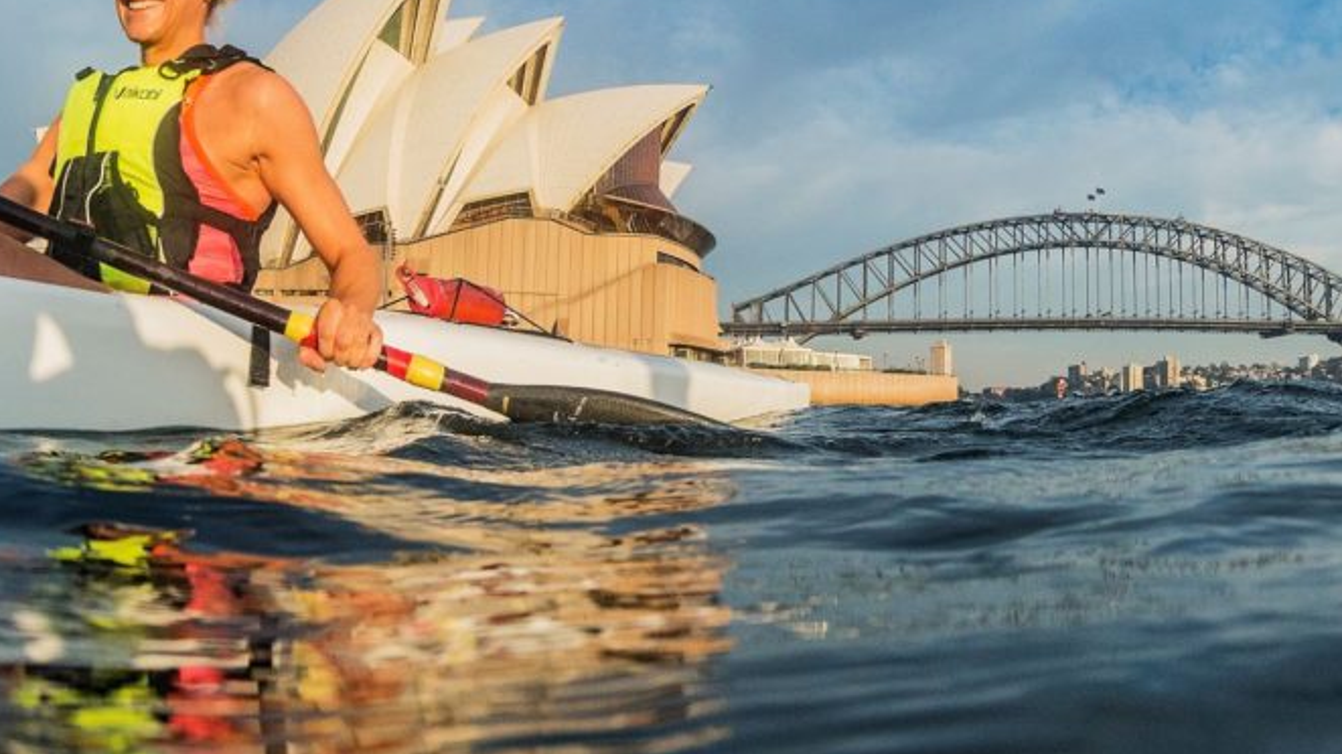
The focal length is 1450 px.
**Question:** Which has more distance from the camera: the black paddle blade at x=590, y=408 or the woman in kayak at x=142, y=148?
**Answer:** the black paddle blade

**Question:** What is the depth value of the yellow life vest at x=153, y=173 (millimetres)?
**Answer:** 2338 mm

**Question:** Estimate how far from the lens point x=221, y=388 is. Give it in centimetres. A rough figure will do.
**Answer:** 235 cm

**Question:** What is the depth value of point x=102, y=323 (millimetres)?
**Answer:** 2196 mm

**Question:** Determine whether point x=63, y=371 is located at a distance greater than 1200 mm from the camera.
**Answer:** yes

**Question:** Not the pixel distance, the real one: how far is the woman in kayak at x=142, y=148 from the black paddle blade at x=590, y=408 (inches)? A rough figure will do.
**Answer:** 36 in

